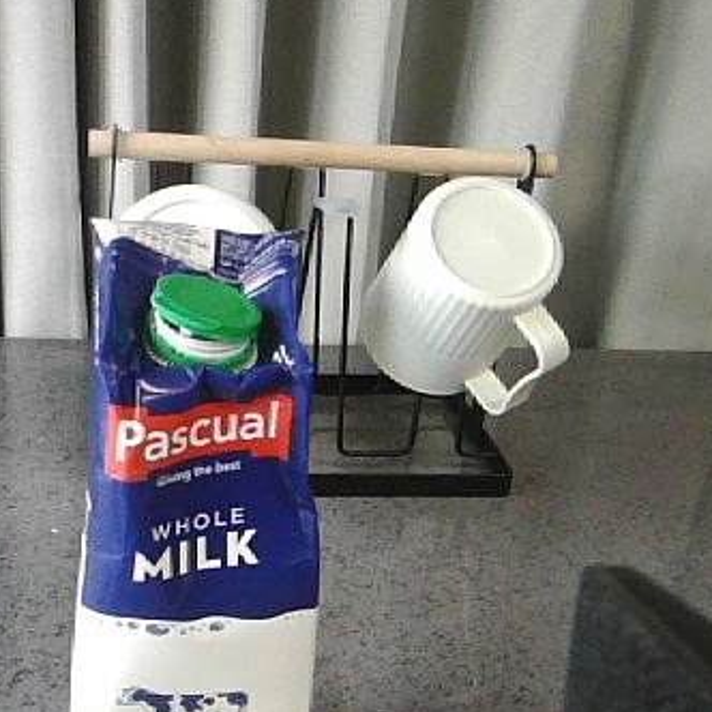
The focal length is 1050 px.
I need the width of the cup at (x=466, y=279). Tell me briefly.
Maybe 9.9cm.
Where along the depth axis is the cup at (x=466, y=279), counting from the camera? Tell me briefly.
The camera is 49.8cm from the cup at (x=466, y=279).
